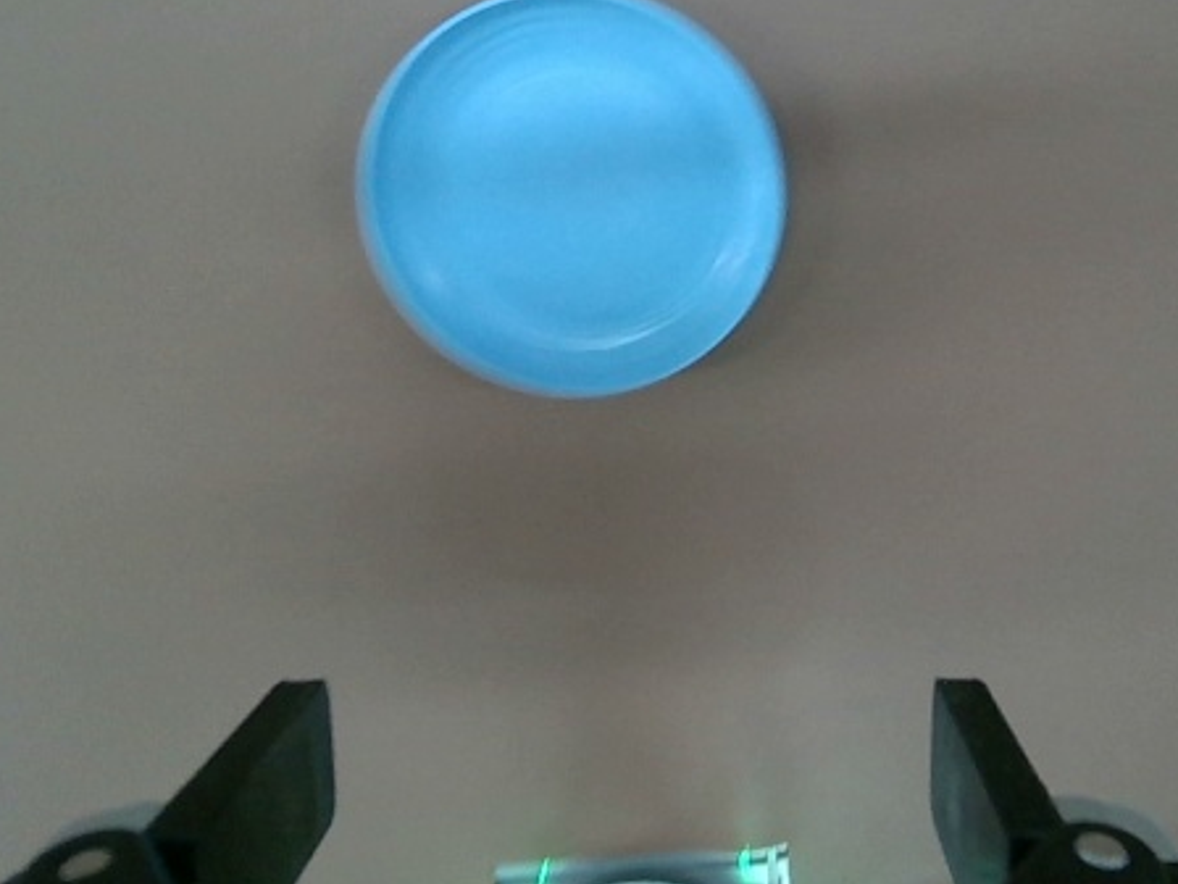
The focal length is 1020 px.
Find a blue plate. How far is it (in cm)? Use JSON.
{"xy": [571, 172], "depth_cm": 49.4}
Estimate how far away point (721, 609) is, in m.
0.590
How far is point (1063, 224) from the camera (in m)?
0.514
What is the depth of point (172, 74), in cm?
47.7
